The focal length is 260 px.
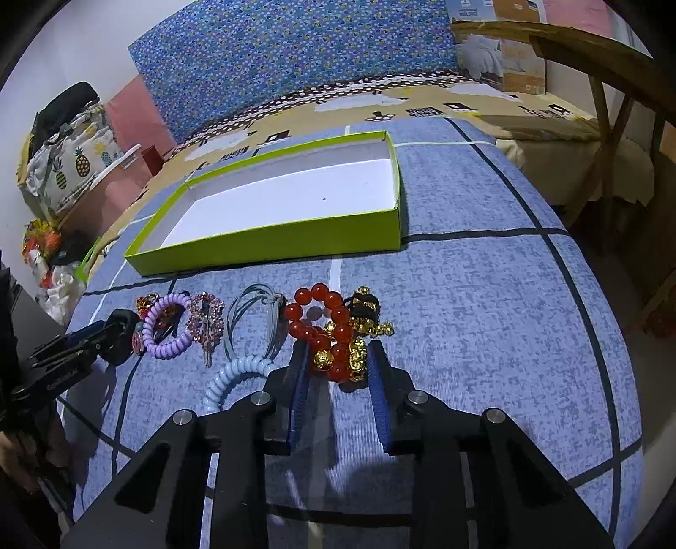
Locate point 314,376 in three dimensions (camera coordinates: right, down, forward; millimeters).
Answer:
(-11, 47, 127)

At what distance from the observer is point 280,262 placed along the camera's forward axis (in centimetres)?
18.8

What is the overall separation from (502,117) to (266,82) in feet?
3.714

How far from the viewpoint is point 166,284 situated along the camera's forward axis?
0.211 metres

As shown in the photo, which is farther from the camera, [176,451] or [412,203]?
[412,203]

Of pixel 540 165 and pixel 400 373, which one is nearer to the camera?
pixel 400 373

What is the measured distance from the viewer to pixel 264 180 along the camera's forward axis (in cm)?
29.2

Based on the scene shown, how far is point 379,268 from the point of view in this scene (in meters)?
0.161

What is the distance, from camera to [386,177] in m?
0.231

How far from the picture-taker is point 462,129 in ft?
0.911

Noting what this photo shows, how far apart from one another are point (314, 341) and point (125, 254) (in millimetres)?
245

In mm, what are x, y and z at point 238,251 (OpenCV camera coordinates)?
(-72, -24, 184)

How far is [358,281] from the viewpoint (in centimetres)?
15.8

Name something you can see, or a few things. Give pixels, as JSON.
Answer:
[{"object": "red bead bracelet", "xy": [325, 325]}]

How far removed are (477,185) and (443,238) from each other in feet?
0.270

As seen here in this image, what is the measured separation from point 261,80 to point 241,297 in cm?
138.4

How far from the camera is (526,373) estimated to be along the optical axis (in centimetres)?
9.7

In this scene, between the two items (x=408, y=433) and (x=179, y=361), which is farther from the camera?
(x=179, y=361)
